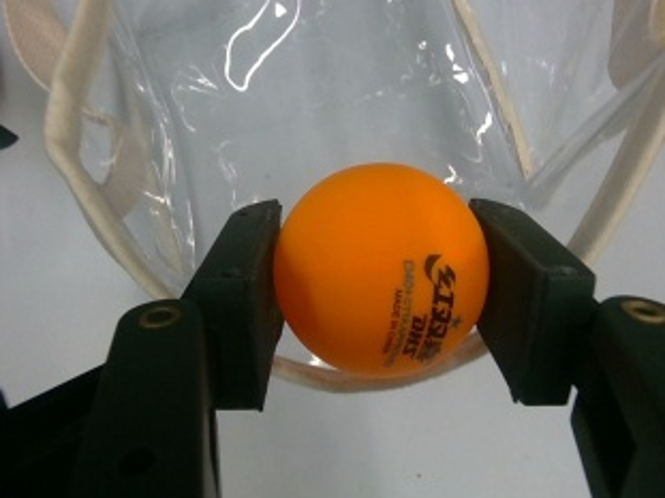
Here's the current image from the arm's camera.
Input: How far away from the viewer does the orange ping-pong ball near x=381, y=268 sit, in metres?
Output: 0.084 m
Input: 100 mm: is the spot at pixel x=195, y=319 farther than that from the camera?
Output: no
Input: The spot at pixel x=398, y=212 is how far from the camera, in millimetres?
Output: 87 mm
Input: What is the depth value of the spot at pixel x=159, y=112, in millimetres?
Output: 332 mm
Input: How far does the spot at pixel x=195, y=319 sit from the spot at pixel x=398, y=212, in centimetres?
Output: 4.1 cm
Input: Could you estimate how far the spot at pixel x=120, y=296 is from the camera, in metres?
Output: 0.316 m
